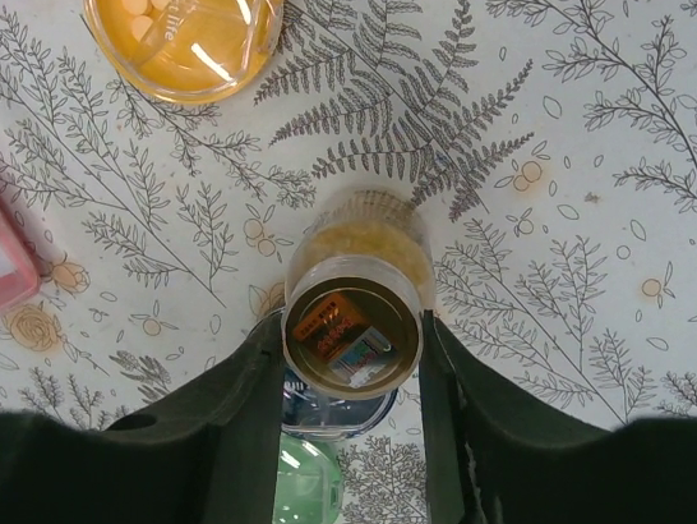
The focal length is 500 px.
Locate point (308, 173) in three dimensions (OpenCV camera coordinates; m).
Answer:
(-0.017, -0.039, 0.220)

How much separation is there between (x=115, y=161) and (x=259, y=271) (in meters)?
0.081

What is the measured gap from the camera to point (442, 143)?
210mm

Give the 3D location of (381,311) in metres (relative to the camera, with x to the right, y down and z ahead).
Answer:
(0.009, 0.013, 0.133)

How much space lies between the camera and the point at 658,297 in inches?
8.76

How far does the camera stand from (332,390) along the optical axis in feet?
0.466

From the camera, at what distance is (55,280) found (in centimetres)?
25.0

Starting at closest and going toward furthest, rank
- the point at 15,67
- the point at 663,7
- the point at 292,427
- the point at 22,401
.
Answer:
the point at 292,427 → the point at 663,7 → the point at 15,67 → the point at 22,401

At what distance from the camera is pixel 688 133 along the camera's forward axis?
7.80 inches

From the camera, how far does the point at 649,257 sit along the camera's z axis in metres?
0.217

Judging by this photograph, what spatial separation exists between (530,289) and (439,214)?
5.5 centimetres

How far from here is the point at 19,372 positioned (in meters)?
0.271

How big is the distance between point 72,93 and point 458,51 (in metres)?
0.165

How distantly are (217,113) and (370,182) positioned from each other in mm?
72

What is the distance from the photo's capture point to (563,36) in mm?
191

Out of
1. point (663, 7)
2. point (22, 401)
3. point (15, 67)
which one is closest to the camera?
point (663, 7)

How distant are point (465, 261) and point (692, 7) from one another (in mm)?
130

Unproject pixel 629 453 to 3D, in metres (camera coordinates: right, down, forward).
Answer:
(0.019, 0.013, 0.033)

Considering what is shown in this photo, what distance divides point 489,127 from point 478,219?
1.55 inches

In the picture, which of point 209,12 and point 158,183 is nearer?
point 209,12

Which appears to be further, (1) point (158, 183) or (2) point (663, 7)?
(1) point (158, 183)

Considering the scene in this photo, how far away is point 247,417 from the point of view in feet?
0.252

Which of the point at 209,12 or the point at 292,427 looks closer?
the point at 292,427
